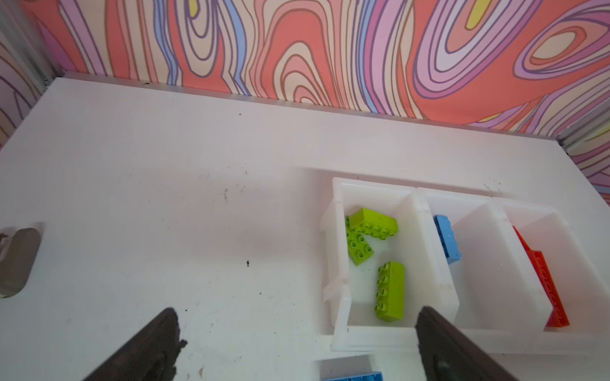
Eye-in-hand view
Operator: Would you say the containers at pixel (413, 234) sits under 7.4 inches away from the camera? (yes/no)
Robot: no
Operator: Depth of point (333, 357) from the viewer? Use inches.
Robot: 11.5 inches or so.
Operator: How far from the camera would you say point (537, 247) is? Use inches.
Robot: Looks like 16.0 inches.
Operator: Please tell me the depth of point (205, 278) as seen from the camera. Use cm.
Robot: That's 30.3 centimeters.
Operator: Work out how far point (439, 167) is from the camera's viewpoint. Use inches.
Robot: It's 19.8 inches away.
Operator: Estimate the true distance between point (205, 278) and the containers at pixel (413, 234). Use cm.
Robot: It comes to 27.1 centimeters.
